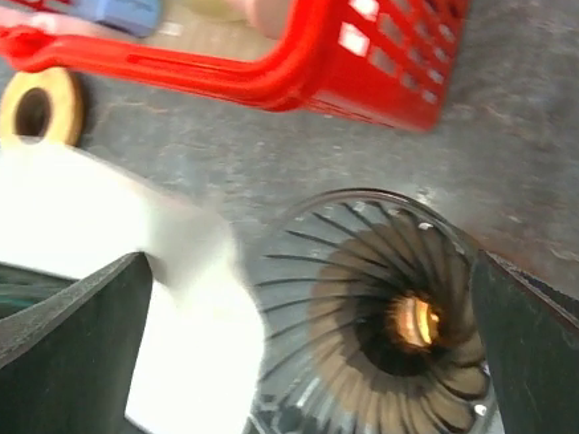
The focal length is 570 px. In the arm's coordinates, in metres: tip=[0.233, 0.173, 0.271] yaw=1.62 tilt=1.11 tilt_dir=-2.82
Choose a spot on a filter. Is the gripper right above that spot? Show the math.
Filter: pixel (375, 400)
Spot straight below the gripper: (431, 274)
Offset right in the picture ≈ -0.026 m
Offset up in the picture ≈ -0.052 m
Picture right, in the arm's axes = (cos(yaw), sin(yaw)) = (cos(1.62), sin(1.62)) = (-0.049, 0.999)
Picture up, in the arm's axes = (-sin(yaw), cos(yaw)) = (-0.999, -0.049)
Move = offset right × picture right + offset up × picture up = -0.026 × (-0.049, 0.999) + (-0.052) × (-0.999, -0.049) = (0.053, -0.023) m
Target = tip + move = (0.233, 0.173) + (0.053, -0.023) = (0.286, 0.150) m
Distance to move = √(0.053² + (-0.023)²) = 0.058 m
Lined up (within 0.02 m)? 0.058 ≥ 0.02, so no
